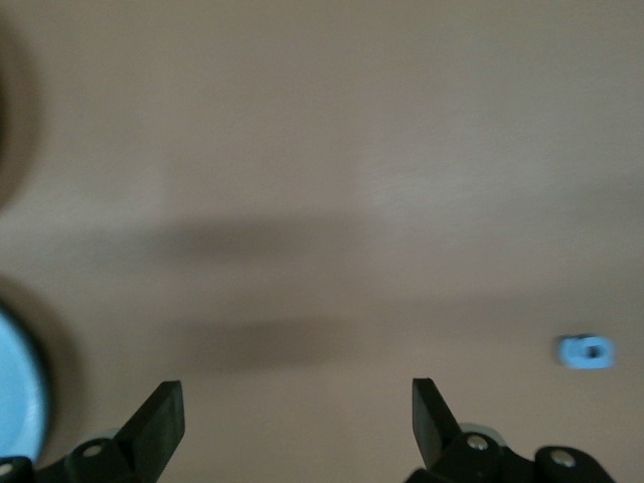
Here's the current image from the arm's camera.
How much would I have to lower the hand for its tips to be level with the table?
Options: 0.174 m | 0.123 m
0.123 m
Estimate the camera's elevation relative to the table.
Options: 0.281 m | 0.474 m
0.281 m
